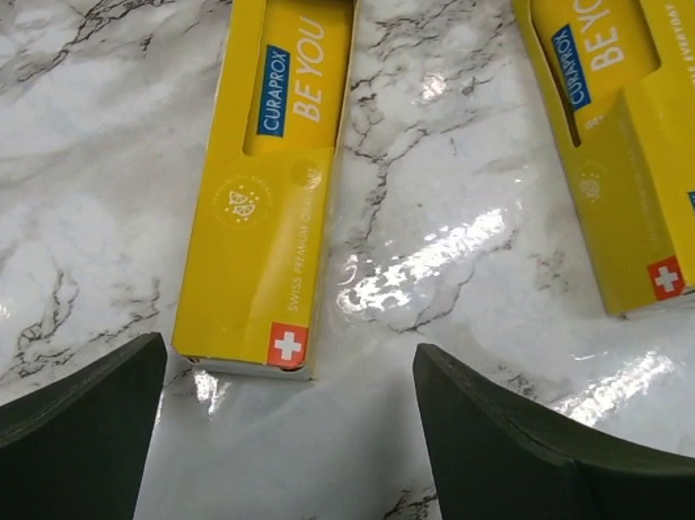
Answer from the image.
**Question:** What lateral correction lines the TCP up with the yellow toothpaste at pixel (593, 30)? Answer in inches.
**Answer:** right by 3.9 inches

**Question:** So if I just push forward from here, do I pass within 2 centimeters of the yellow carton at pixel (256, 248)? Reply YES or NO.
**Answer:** NO

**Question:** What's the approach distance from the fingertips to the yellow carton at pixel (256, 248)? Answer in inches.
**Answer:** 0.6 inches

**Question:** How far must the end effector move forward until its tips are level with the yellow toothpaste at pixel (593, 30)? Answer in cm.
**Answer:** 9.0 centimeters

